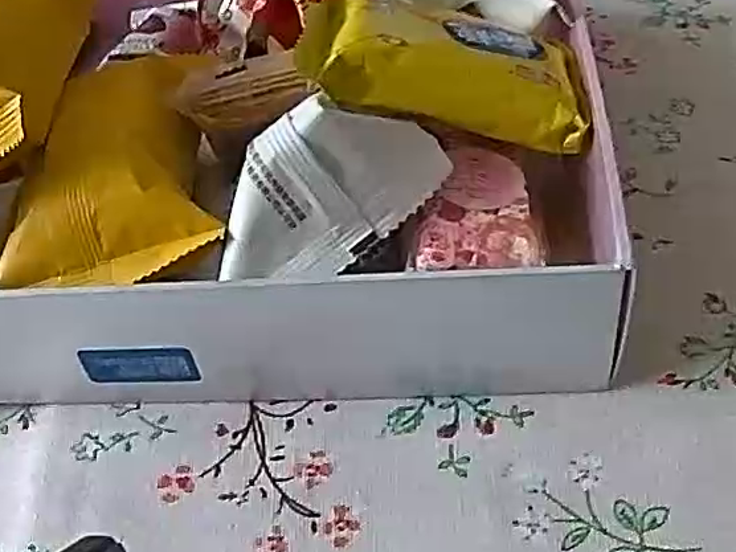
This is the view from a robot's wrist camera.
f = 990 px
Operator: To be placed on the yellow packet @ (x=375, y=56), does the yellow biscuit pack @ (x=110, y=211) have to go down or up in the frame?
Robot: up
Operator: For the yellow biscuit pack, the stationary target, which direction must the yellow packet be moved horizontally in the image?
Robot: left
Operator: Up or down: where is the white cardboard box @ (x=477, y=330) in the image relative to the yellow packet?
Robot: down
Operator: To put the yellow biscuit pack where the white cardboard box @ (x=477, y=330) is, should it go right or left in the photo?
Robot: right
